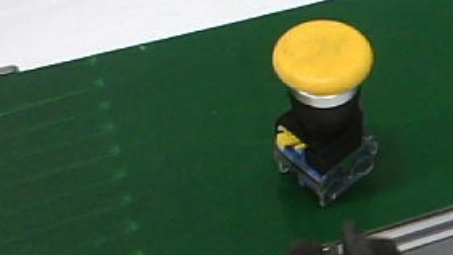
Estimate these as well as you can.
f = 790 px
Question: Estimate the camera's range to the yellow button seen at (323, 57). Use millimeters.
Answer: 289 millimeters

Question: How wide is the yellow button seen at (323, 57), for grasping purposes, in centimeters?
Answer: 3.7 centimeters

